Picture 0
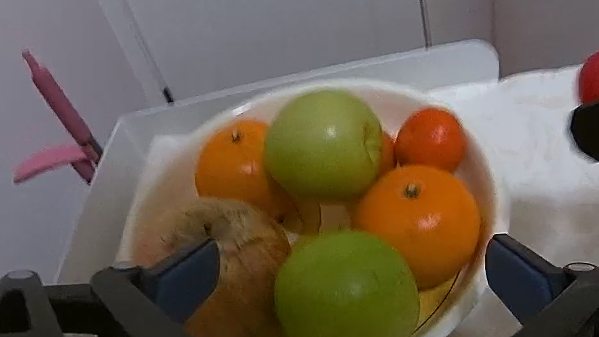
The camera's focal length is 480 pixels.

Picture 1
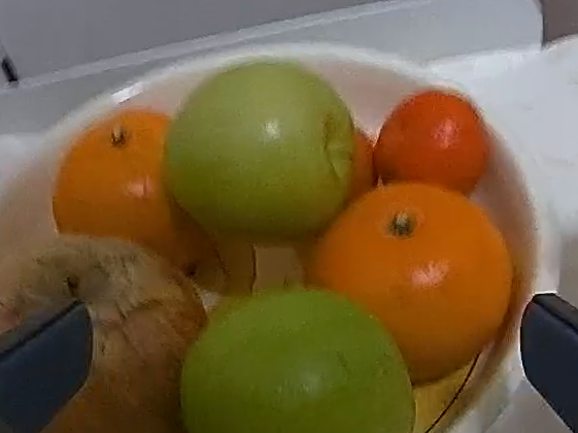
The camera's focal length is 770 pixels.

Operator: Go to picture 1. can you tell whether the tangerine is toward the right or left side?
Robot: right
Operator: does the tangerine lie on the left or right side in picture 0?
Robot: right
